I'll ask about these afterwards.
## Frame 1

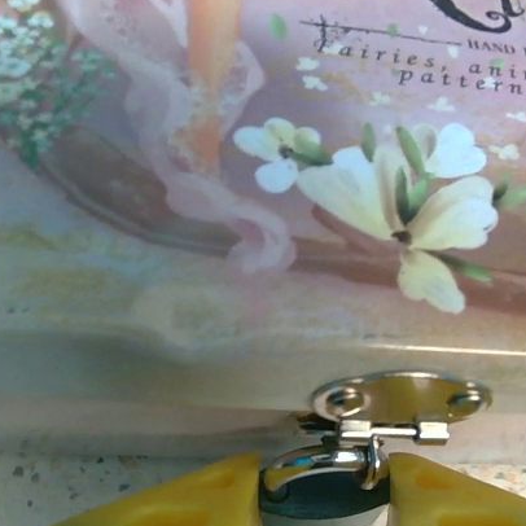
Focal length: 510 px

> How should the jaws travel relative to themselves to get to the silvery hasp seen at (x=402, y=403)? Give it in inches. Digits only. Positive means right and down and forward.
(0.4, -1.1, -0.5)
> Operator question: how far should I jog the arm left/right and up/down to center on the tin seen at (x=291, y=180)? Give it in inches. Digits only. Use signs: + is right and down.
(-0.2, -2.2)
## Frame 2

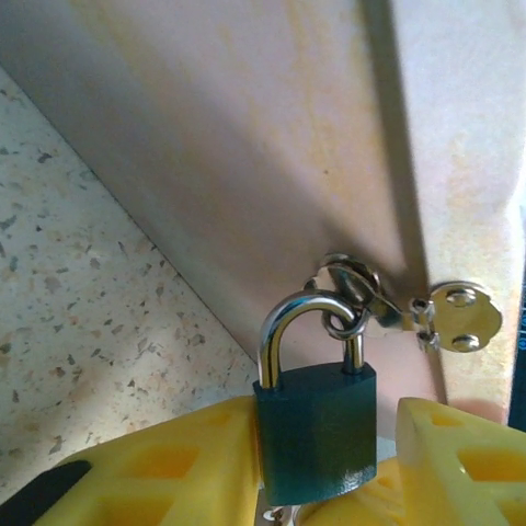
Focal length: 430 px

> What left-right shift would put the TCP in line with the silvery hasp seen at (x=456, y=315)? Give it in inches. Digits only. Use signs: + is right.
0.9
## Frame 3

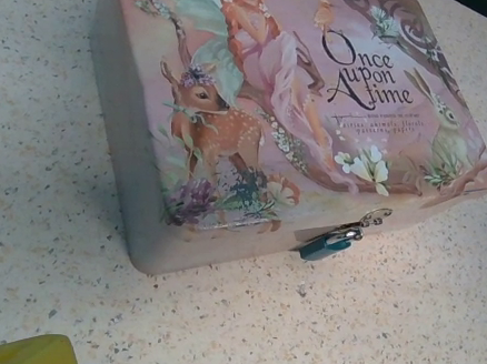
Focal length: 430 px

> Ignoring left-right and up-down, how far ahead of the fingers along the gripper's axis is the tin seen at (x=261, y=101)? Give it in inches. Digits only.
6.2
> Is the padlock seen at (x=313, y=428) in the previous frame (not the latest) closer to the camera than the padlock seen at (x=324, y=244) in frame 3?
yes
